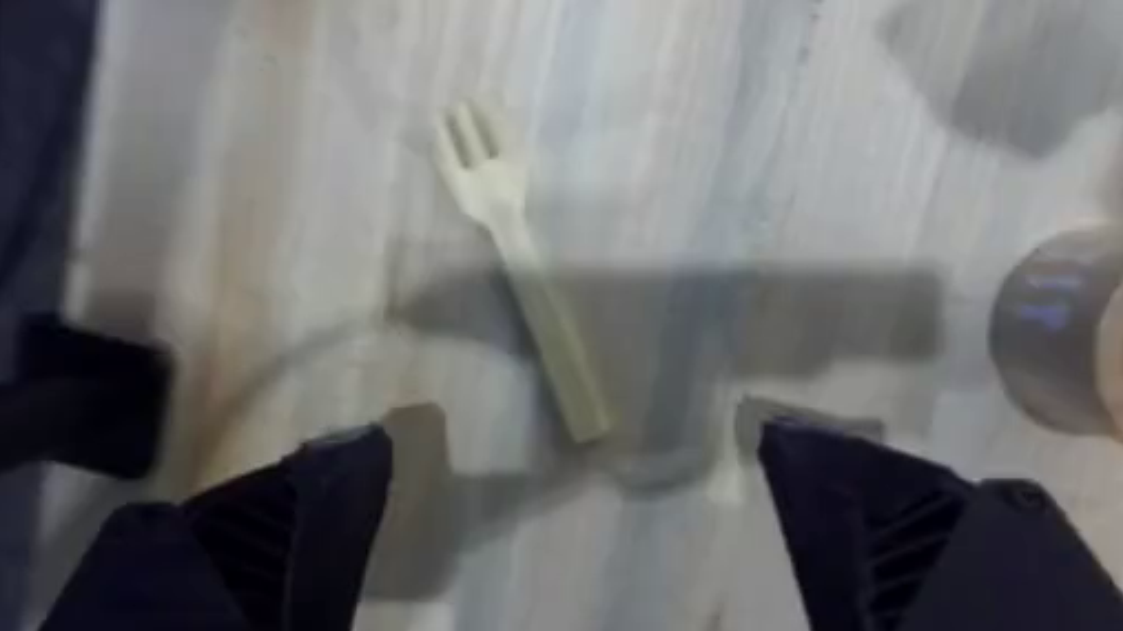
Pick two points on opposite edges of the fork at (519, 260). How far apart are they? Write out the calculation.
Physical size ≈ 11.4 cm
Opposite edges: (451, 106), (598, 438)
Size in pixels = √((598 − 451)² + (438 − 106)²) = 363 px
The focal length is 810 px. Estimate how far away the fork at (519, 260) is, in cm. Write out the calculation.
Depth = focal length × physical size / size in pixels = 810 × 11.4 / 363 = 25.4 cm
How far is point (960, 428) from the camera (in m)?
0.253
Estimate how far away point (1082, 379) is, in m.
0.201
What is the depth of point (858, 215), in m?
0.245
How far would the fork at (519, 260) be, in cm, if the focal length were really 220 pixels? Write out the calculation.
Depth = focal length × physical size / size in pixels = 220 × 11.4 / 363 = 6.9 cm
